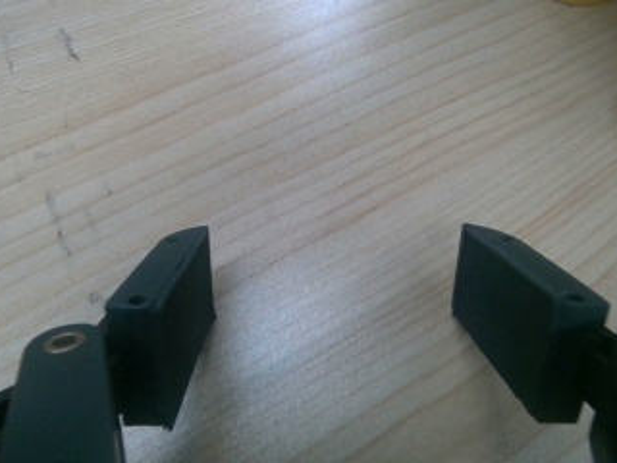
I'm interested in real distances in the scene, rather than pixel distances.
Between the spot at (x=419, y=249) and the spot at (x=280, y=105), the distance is 6.6 cm.
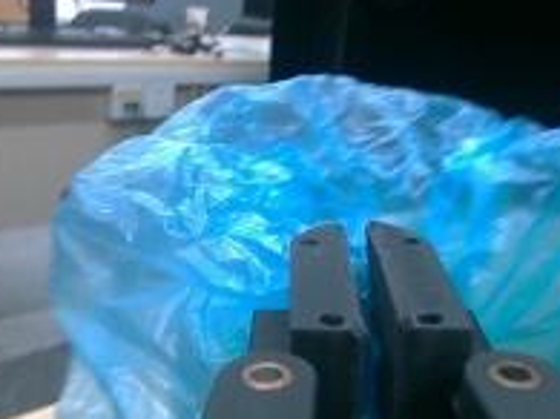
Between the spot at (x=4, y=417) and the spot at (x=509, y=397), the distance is 150.0 cm.
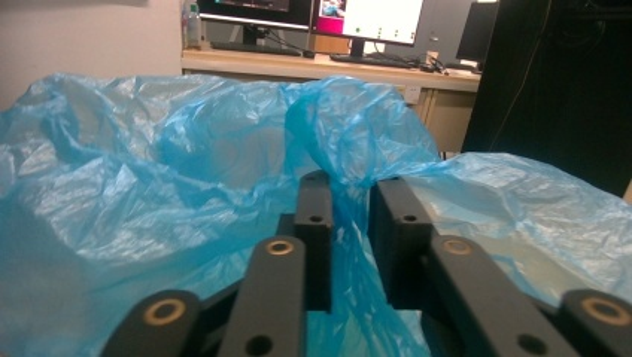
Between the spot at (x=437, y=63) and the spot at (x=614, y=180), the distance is 96.7 cm.
